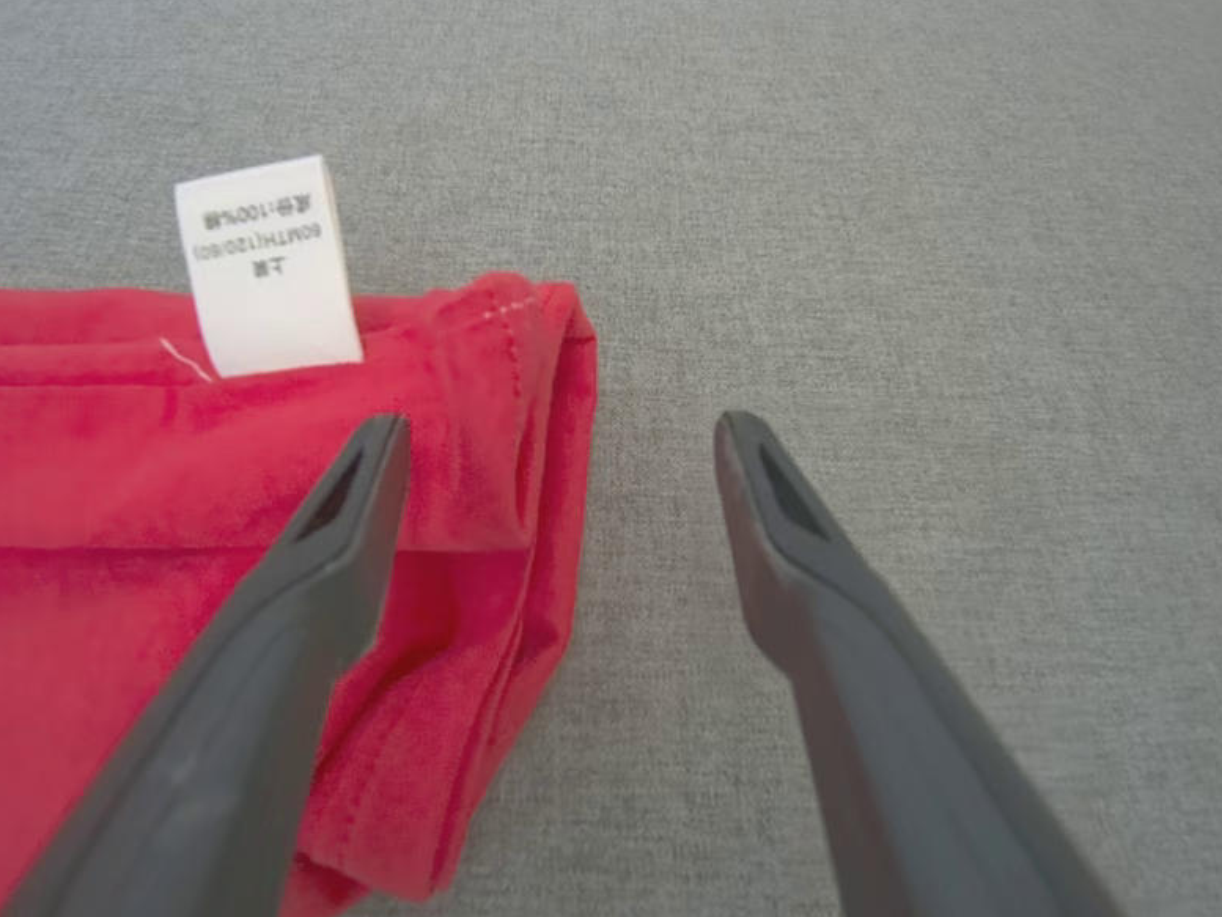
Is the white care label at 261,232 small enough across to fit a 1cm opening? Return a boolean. false
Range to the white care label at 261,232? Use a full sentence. The estimated depth of the white care label at 261,232 from the camera is 12.1cm.
